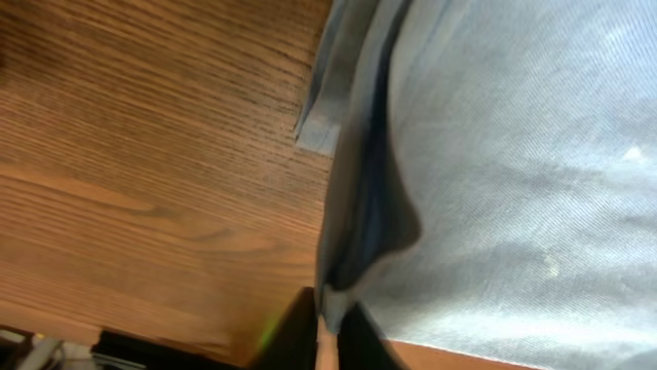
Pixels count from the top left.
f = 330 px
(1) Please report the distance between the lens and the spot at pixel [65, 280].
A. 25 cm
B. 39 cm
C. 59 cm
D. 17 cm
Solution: A
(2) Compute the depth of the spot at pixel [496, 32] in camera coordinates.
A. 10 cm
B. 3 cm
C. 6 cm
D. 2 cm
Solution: A
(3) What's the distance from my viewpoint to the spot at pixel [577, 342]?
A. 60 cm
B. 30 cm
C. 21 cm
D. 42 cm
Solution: C
